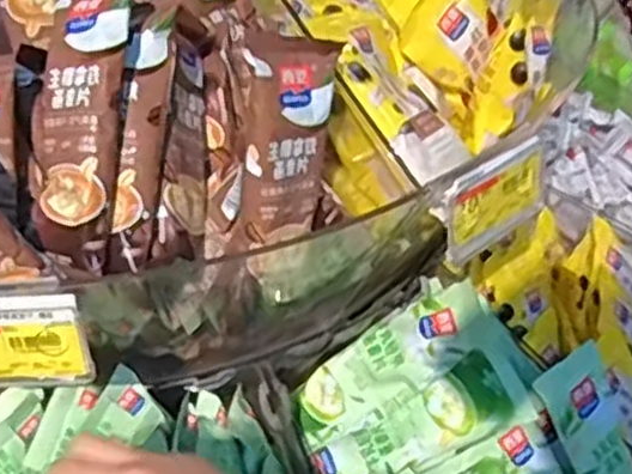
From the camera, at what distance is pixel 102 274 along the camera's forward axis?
1.334 feet

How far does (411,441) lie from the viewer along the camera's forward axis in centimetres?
53.9

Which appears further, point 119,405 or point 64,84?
point 119,405

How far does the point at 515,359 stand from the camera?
0.582 m

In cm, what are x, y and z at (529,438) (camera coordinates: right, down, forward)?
(13.9, 13.1, 56.9)

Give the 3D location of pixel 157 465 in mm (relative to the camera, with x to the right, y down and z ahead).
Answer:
(-68, 97, 367)

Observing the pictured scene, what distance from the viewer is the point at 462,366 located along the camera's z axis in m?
0.558

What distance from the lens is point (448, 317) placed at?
542mm

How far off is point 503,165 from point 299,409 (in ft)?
0.676

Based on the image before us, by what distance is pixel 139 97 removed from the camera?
0.428 meters

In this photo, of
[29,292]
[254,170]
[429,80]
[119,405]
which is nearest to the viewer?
[29,292]

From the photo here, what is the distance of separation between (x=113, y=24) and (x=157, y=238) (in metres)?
0.106

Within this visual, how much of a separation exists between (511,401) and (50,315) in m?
0.293

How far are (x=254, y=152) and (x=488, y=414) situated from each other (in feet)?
0.745

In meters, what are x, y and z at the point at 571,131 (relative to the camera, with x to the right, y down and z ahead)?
(0.268, -0.111, 0.918)

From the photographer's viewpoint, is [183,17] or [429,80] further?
[429,80]

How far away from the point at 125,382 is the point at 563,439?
276 mm

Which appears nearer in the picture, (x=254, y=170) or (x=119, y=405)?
(x=254, y=170)

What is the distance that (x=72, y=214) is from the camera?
414mm

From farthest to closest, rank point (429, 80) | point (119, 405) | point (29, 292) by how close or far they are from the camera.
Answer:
1. point (429, 80)
2. point (119, 405)
3. point (29, 292)

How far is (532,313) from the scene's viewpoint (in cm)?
66.8

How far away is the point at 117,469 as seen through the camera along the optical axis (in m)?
0.361

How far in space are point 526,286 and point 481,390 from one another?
156mm
